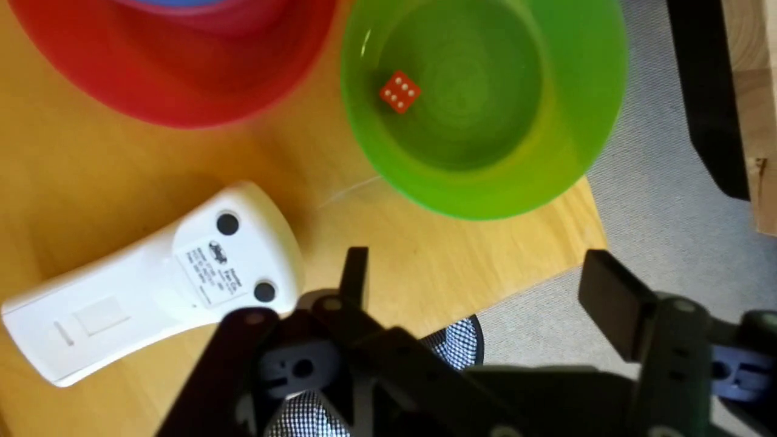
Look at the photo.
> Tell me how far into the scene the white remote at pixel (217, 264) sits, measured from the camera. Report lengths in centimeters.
19.1
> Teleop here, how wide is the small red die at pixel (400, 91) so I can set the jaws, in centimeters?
1.5
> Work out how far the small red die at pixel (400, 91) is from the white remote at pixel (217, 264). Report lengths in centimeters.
11.2
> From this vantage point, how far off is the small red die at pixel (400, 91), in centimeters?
20.6
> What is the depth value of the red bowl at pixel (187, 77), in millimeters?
209
